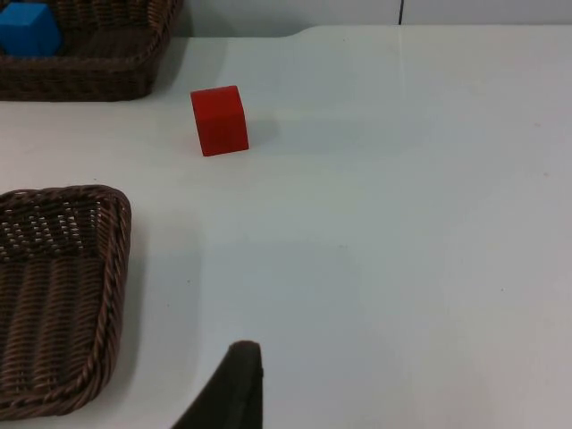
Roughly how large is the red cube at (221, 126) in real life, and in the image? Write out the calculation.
Actual span: about 6.5 cm
Edges: (214, 88), (226, 152)
Span in the image = sqrt((226 - 214)^2 + (152 - 88)^2) = 65 px
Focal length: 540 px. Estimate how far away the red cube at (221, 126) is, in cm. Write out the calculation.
Depth = focal length * actual span / span in the image = 540 * 6.5 / 65 = 54.0 cm
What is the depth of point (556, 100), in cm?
60.1
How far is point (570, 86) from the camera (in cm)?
61.6
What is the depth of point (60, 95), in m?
0.63
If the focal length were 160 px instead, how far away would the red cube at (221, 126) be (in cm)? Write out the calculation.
Depth = focal length * actual span / span in the image = 160 * 6.5 / 65 = 16.0 cm
